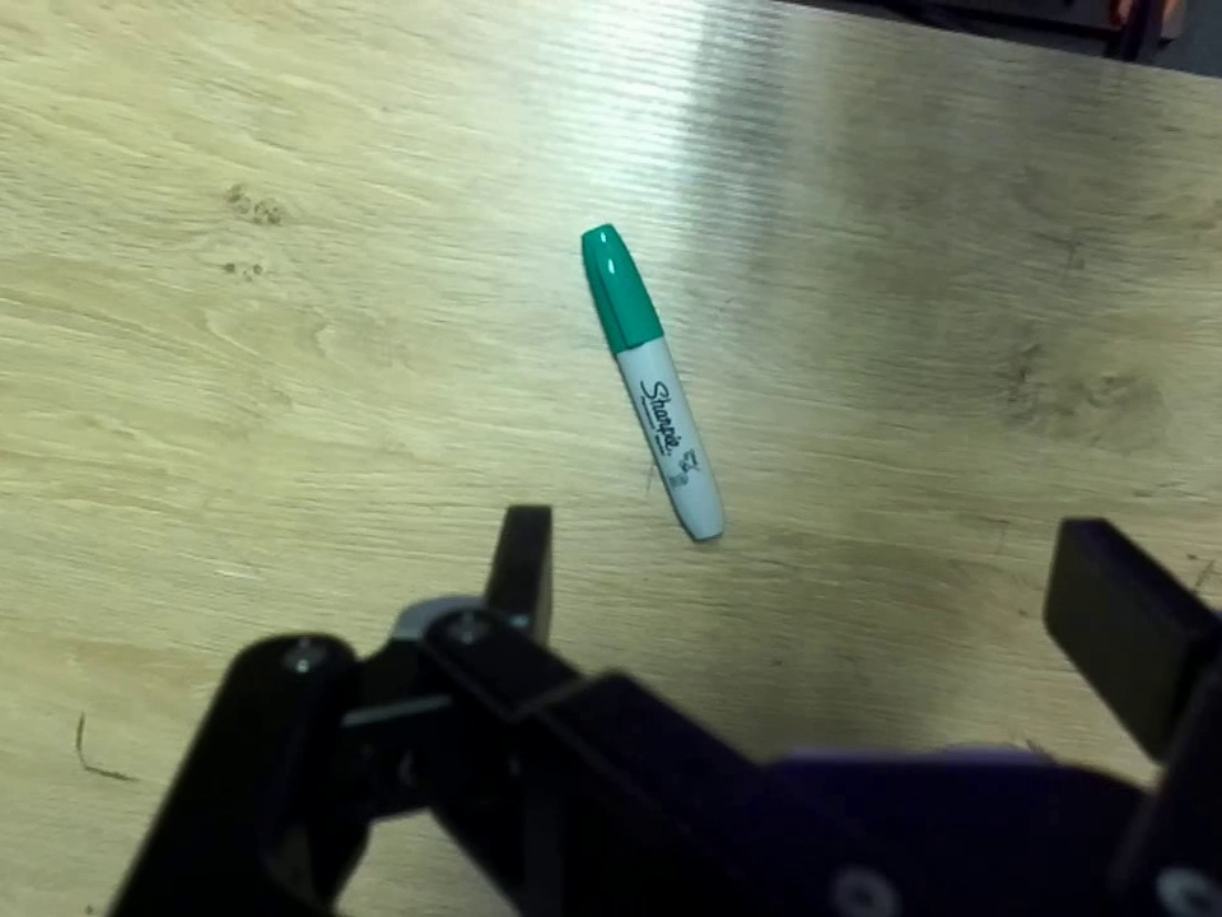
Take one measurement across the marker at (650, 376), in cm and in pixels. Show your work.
Actual span ≈ 14.0 cm
Edges: (593, 229), (714, 537)
Apparent span = √((714 - 593)² + (537 - 229)²) = 331 px
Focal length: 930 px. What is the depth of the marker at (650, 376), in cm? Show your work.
Distance = focal length × actual span / apparent span = 930 × 14.0 / 331 = 39.3 cm
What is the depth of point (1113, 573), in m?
0.139
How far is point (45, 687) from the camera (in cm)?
44.2
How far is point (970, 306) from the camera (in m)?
0.392
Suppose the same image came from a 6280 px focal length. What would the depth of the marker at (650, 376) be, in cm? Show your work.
Distance = focal length × actual span / apparent span = 6280 × 14.0 / 331 = 265.6 cm
